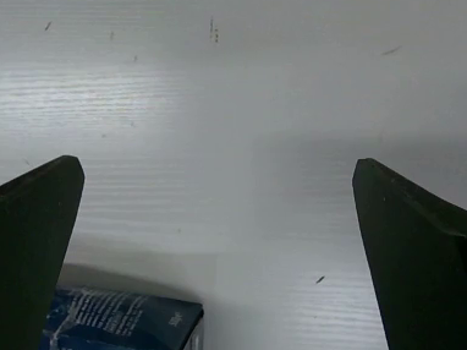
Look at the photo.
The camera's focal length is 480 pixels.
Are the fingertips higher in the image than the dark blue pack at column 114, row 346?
yes
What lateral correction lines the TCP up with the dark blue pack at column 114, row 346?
6.1 centimetres to the left
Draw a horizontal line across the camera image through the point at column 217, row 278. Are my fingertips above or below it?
above
